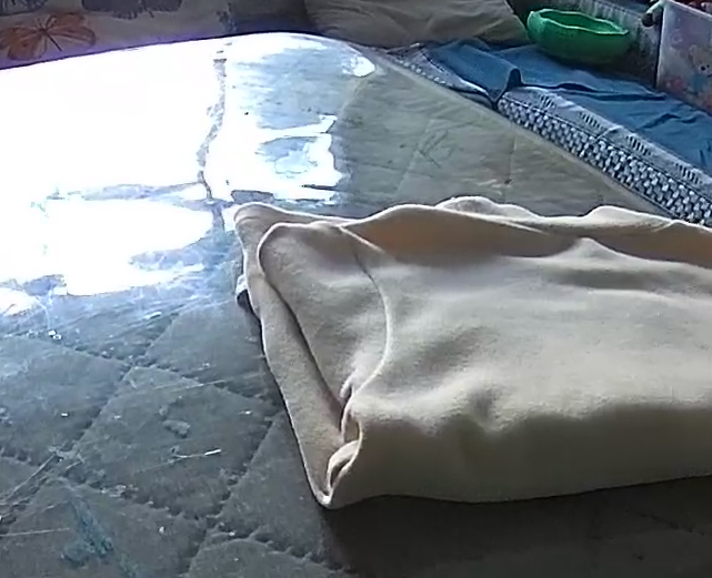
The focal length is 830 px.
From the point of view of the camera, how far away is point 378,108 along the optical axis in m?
0.536

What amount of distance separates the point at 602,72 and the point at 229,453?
78.23 inches

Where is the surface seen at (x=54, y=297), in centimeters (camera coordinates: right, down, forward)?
(-11.4, 0.0, 30.4)

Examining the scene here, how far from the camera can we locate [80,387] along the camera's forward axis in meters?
0.260

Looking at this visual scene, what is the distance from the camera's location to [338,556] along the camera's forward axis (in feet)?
0.696

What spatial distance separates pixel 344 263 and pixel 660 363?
0.385 ft

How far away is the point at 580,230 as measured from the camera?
359 millimetres

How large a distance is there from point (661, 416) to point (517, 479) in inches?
2.15

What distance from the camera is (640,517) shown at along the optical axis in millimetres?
240

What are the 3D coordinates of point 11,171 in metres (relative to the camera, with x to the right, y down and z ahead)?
(-0.176, -0.068, 0.406)

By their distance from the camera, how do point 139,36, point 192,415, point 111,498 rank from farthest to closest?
point 139,36
point 192,415
point 111,498

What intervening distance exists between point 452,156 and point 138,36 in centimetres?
150.0

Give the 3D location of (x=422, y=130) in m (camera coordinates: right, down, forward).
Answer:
(0.041, -0.099, 0.508)

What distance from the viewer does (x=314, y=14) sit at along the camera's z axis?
2.083m

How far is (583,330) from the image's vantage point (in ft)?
0.943

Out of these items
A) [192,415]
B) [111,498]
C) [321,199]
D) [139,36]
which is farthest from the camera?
[139,36]

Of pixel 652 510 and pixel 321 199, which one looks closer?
pixel 652 510

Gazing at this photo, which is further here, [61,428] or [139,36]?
[139,36]

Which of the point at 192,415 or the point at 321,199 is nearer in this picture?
the point at 192,415

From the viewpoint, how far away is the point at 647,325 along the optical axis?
297mm

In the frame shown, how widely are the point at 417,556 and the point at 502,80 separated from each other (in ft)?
5.612

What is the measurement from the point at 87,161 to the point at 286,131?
11.6cm

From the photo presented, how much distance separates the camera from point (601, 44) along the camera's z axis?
203.1 centimetres
